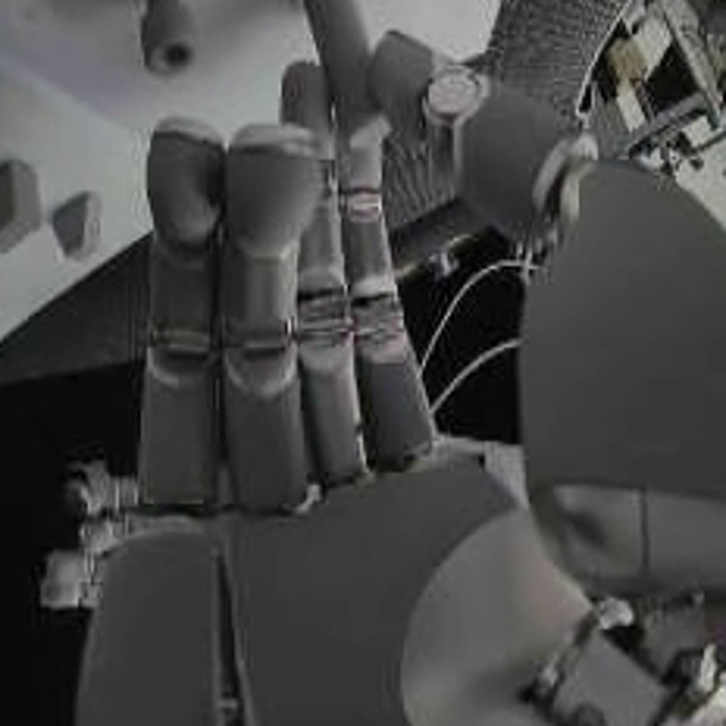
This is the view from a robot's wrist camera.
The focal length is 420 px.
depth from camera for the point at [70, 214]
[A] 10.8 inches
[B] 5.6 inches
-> B
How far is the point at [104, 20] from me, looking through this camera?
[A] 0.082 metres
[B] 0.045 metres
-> A
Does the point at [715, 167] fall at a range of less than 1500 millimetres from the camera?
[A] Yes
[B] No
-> B
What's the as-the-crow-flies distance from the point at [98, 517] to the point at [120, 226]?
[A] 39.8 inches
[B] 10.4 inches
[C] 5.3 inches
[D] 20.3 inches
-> C
